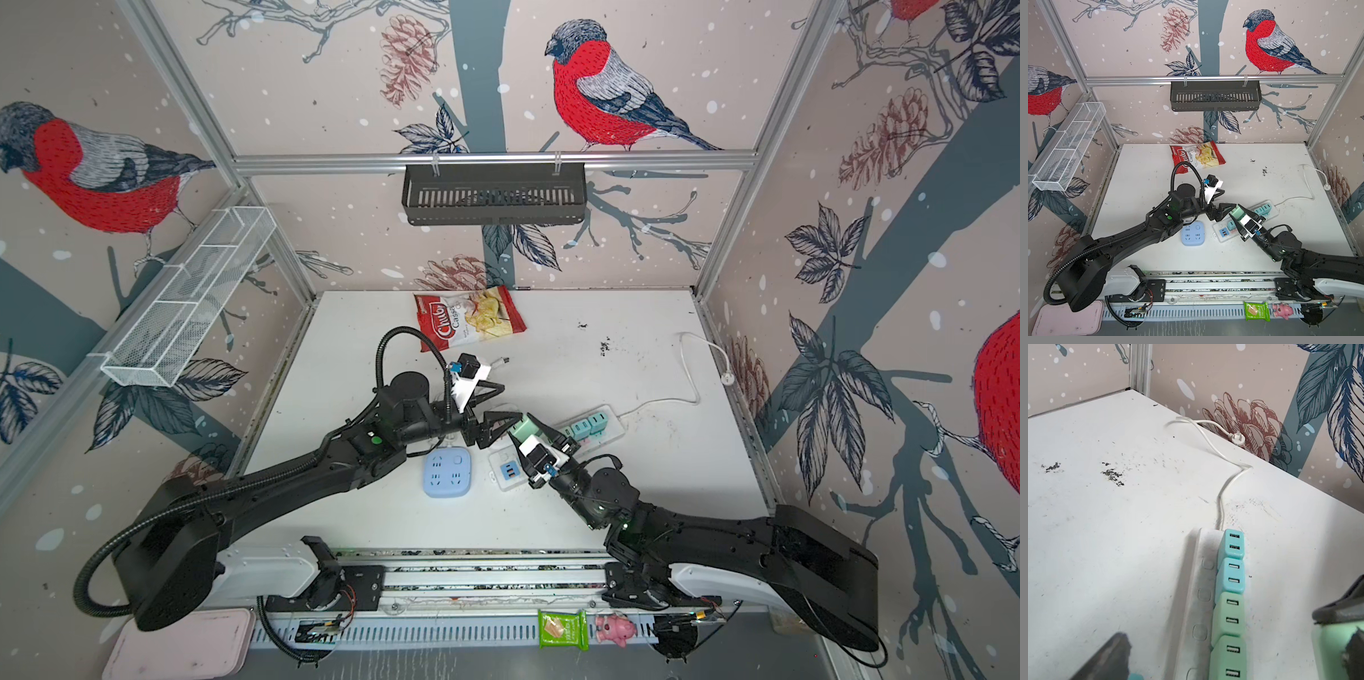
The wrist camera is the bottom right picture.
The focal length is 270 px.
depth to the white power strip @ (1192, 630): 30.2 centimetres
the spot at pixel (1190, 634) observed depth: 29.8 centimetres
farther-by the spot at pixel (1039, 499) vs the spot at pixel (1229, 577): 13.3 centimetres
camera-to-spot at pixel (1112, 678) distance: 9.0 centimetres
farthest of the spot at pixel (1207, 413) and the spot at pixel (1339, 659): the spot at pixel (1207, 413)
